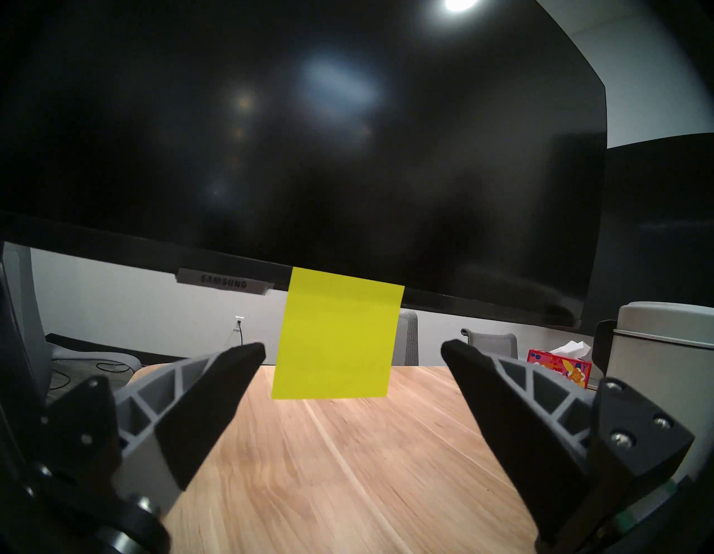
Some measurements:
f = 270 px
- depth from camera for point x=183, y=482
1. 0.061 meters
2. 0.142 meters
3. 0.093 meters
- 1
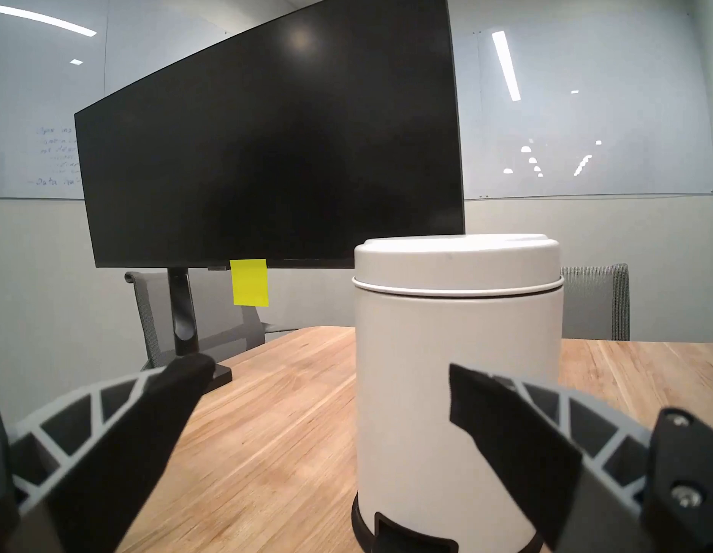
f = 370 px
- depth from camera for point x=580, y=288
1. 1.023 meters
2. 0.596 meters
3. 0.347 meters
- 1
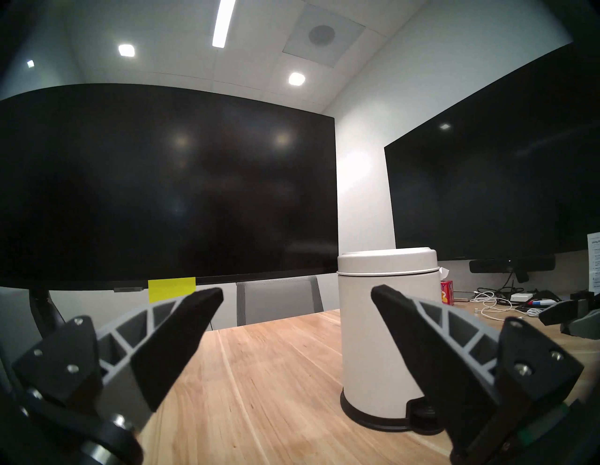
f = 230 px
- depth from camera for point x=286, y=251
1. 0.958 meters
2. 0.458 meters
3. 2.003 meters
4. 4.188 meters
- 2
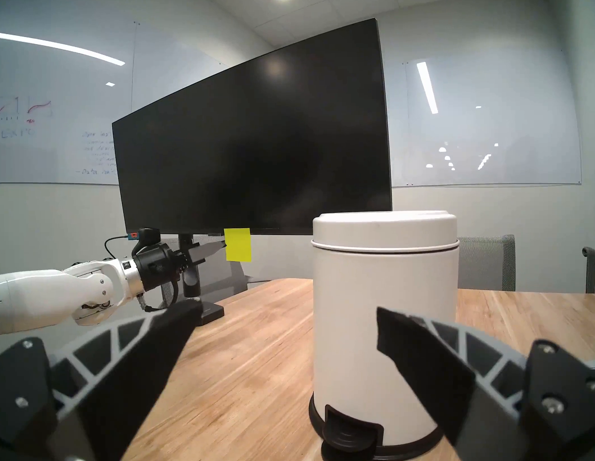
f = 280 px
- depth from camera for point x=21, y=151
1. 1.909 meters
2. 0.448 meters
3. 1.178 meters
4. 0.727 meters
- 3
